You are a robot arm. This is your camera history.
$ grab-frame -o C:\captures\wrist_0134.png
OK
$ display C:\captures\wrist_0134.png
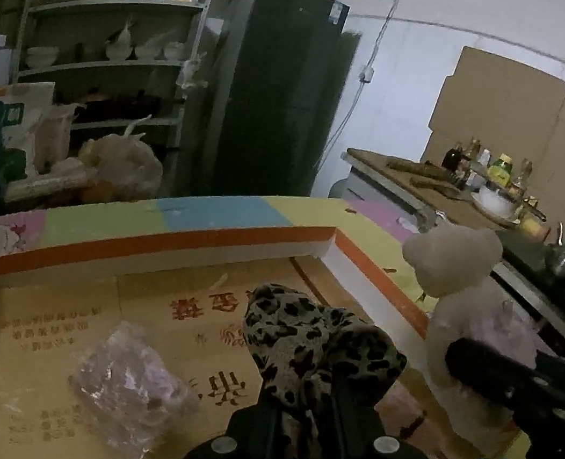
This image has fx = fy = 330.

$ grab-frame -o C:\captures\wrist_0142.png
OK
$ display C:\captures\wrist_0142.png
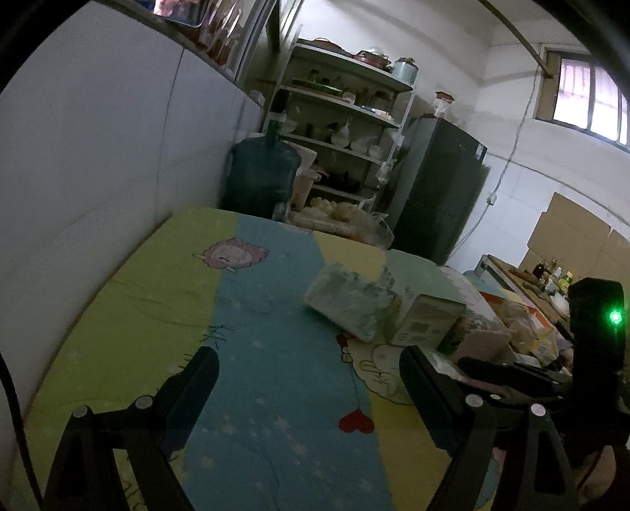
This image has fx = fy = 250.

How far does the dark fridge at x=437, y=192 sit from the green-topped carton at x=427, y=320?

About 1.94m.

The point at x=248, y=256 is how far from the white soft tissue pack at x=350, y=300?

Straight line: 0.15m.

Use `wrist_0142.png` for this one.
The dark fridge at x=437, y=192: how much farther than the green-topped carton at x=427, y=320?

It's 1.62m deeper.

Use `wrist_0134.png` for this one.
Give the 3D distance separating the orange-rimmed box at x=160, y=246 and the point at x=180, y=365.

I get 0.09m.

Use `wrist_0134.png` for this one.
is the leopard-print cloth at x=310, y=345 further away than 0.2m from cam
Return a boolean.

false

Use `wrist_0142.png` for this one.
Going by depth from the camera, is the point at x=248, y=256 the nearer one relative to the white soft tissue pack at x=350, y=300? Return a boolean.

false

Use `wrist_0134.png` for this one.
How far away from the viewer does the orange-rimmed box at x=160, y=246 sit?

Close to 0.23m.

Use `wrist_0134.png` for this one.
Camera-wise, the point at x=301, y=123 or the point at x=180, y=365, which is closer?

The point at x=180, y=365, I think.

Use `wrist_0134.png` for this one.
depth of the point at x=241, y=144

1.84m from the camera.

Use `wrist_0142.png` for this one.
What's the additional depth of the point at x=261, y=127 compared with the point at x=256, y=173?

Close to 0.77m.

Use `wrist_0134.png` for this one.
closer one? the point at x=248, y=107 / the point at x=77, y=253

the point at x=77, y=253

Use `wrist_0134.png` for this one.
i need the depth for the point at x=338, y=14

The camera is 1.57m from the point at x=338, y=14.

